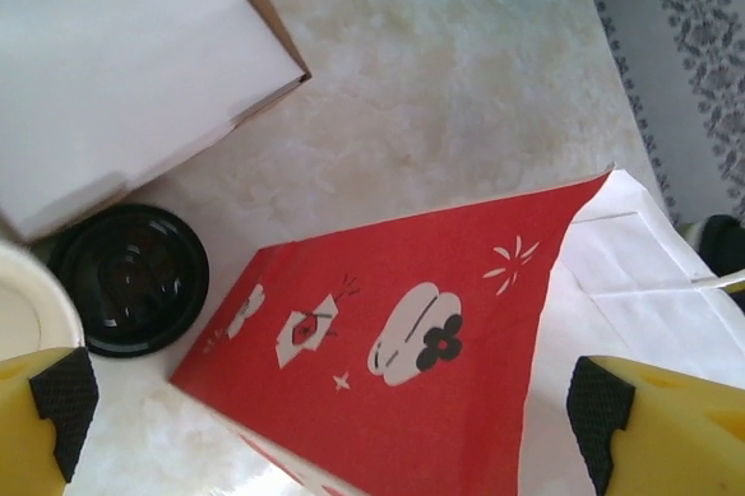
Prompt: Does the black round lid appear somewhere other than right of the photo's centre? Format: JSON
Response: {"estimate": "yes"}

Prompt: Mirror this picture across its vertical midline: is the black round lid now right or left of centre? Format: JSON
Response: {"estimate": "right"}

